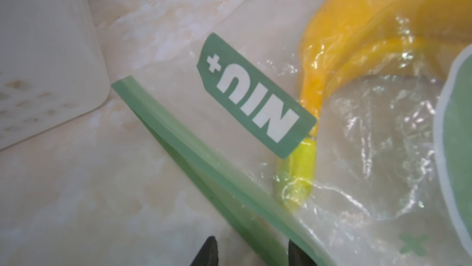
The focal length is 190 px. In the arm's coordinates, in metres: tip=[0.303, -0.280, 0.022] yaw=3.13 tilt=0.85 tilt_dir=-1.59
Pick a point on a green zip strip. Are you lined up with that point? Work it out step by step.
Green zip strip: pixel (187, 147)
Going straight down, the gripper lands at: (254, 244)
Gap right in the image ≈ -0.043 m
Gap up in the image ≈ 0.054 m
Image right, in the arm's axes = (cos(yaw), sin(yaw)) = (cos(3.13), sin(3.13)) = (-1.000, 0.012)
Image up, in the arm's axes = (-sin(yaw), cos(yaw)) = (-0.012, -1.000)
Move = gap right × image right + gap up × image up = -0.043 × (-1.000, 0.012) + 0.054 × (-0.012, -1.000) = (0.042, -0.055) m
Goal = tip + move = (0.303, -0.280) + (0.042, -0.055) = (0.345, -0.335) m
Distance to move = √(0.042² + (-0.055)²) = 0.069 m
Lined up (within 0.02 m)? 0.069 ≥ 0.02, so no
